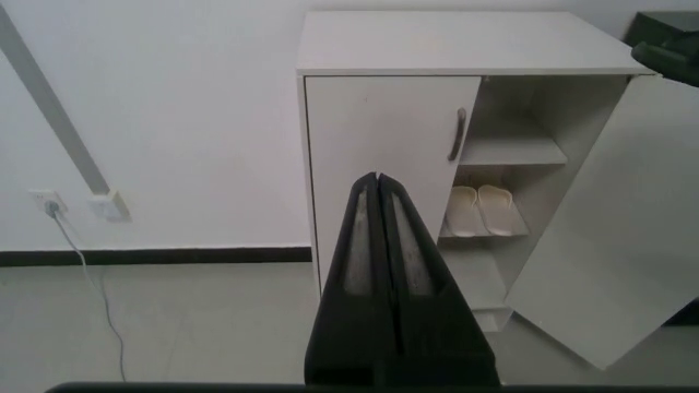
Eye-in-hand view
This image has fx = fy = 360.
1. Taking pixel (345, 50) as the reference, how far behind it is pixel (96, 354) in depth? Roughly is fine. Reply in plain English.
51cm more distance.
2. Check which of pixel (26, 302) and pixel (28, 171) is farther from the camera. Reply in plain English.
My answer is pixel (26, 302).
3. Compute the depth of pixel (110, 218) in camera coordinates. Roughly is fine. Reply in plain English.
Around 110cm.
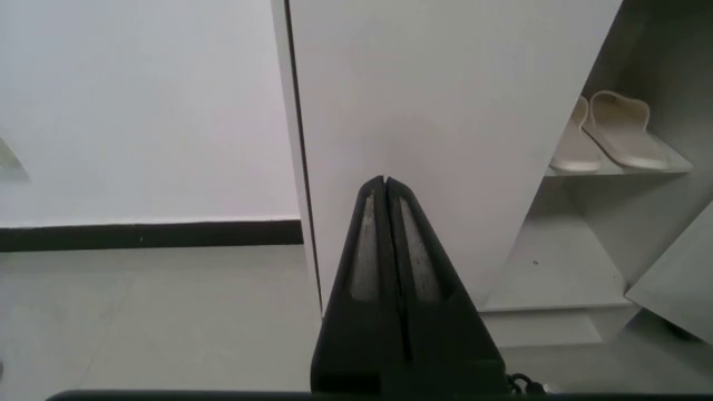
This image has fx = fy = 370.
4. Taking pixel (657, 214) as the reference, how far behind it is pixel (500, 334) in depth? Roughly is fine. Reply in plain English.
15cm more distance.
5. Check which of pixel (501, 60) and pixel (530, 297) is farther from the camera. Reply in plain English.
My answer is pixel (530, 297).
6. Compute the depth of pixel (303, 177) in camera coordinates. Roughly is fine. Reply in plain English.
Around 35cm.
